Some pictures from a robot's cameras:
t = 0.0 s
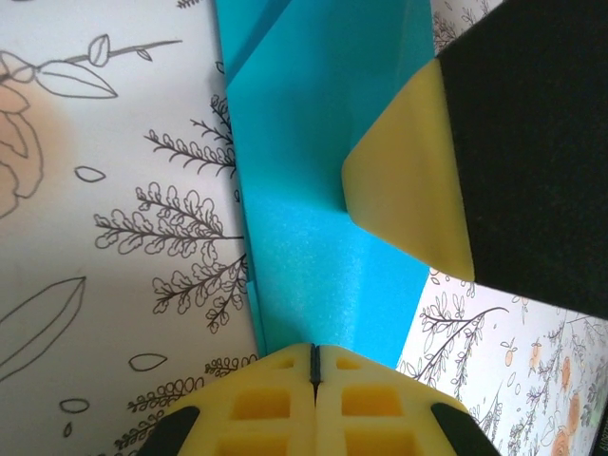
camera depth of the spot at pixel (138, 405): 0.07 meters
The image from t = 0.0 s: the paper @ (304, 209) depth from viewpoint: 0.09 meters
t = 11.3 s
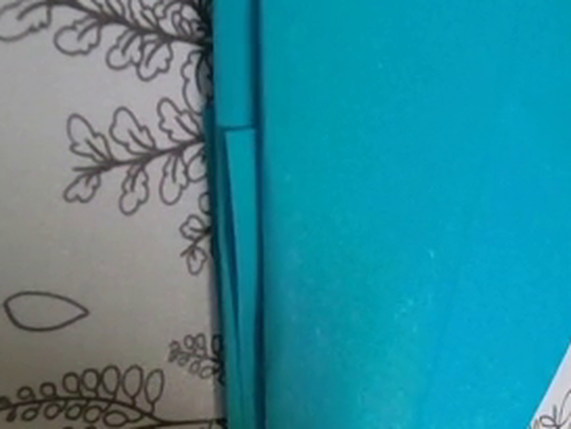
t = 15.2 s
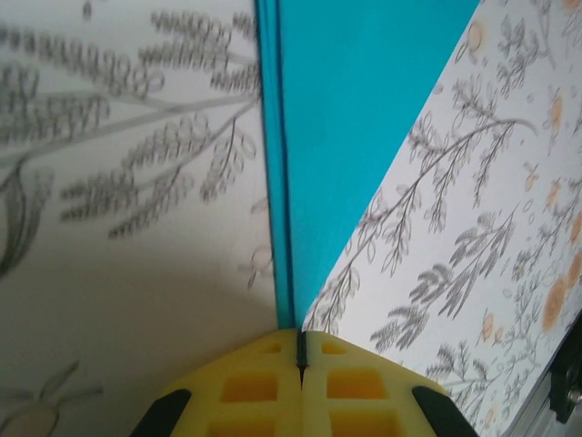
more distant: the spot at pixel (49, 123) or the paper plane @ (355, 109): the paper plane @ (355, 109)
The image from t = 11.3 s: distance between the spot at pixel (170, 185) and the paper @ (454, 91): 0.04 meters
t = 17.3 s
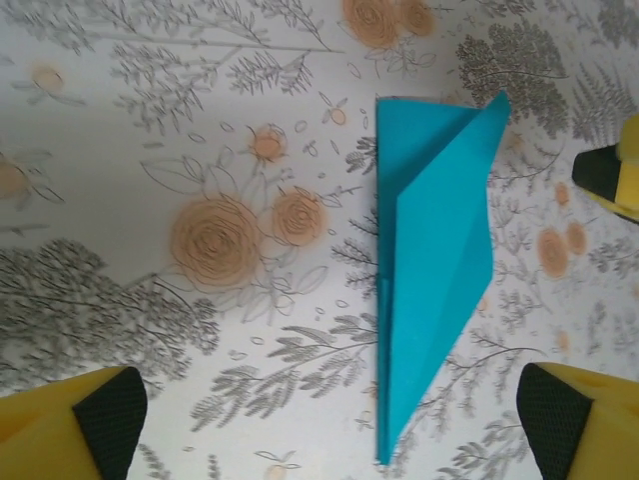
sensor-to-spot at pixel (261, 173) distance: 0.19 meters
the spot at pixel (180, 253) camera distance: 0.16 meters
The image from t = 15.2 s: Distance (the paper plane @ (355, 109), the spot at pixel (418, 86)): 0.03 meters
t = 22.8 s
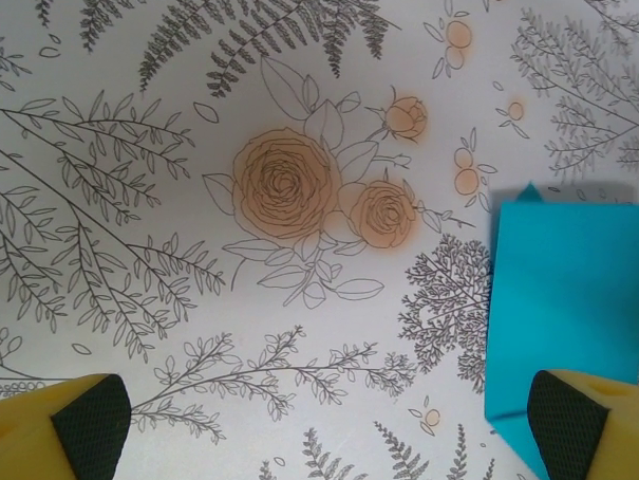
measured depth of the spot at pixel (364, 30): 0.16 meters
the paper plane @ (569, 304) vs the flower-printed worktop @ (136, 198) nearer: the flower-printed worktop
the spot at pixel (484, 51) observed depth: 0.18 meters
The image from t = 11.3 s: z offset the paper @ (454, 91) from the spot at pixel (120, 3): 0.03 meters
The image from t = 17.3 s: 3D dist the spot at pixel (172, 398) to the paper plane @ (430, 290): 0.14 meters
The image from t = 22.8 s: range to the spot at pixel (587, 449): 0.07 meters
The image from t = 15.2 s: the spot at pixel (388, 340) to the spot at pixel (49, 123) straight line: 0.12 meters
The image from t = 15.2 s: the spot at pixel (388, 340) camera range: 0.12 meters
